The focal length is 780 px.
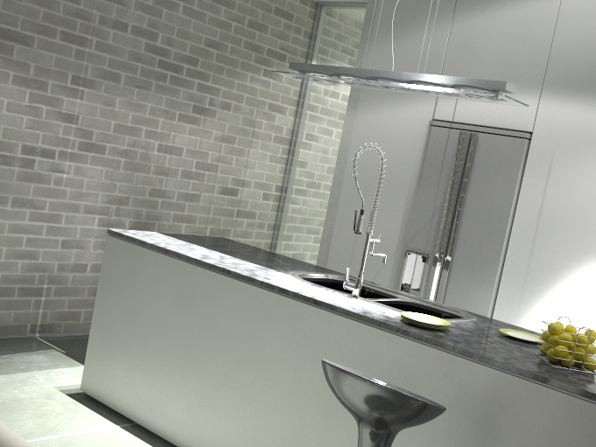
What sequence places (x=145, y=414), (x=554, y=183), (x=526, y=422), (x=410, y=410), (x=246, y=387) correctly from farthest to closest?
(x=554, y=183)
(x=145, y=414)
(x=246, y=387)
(x=526, y=422)
(x=410, y=410)

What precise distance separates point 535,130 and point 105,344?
9.51ft

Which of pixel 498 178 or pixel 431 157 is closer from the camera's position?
pixel 498 178

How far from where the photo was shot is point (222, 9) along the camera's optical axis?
6212 millimetres

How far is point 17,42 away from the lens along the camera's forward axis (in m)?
5.06

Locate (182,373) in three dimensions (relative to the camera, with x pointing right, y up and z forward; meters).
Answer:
(-0.59, -0.77, 3.99)

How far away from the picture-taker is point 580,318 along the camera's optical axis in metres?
4.54

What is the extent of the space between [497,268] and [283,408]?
1.99m

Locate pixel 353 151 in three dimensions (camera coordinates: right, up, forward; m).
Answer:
(0.41, 0.53, 5.77)

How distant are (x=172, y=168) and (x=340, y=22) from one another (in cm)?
199

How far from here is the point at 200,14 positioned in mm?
6066

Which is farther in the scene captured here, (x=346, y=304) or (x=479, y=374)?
(x=346, y=304)

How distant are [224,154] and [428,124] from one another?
1.91 meters

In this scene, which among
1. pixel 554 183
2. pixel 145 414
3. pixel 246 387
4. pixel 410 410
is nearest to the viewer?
pixel 410 410

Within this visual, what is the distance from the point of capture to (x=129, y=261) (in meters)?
4.35

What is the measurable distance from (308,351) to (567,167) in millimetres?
2205

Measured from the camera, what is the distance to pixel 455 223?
5.08 m

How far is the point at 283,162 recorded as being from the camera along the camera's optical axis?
23.1 feet

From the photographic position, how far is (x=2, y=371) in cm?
471

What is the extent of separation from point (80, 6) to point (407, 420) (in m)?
3.96

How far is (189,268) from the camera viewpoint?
401 centimetres

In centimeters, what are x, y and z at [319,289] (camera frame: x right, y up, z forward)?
(10, -32, 374)

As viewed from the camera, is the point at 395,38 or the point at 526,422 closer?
the point at 526,422
